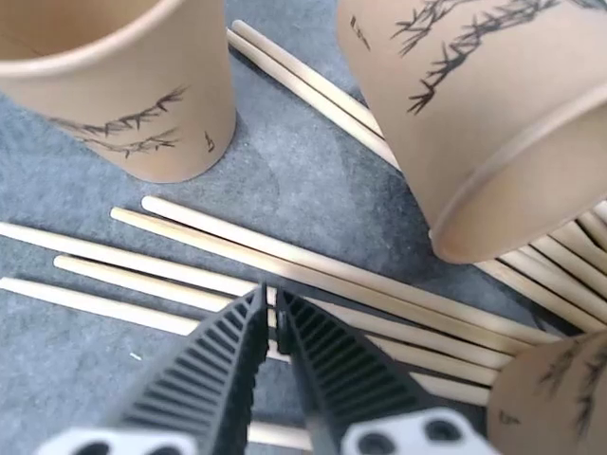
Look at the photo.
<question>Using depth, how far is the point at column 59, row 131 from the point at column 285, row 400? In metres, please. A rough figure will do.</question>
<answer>My estimate is 0.13 metres.</answer>
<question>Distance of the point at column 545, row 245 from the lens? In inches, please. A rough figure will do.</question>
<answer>Depth: 6 inches.</answer>
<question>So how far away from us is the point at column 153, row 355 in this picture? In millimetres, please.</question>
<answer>Looks like 143 millimetres.</answer>
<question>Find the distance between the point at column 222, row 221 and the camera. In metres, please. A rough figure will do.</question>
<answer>Its depth is about 0.15 metres.</answer>
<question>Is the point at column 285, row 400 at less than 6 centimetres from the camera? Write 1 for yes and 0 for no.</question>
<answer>0</answer>
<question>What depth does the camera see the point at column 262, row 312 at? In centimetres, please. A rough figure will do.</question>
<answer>About 12 centimetres from the camera.</answer>
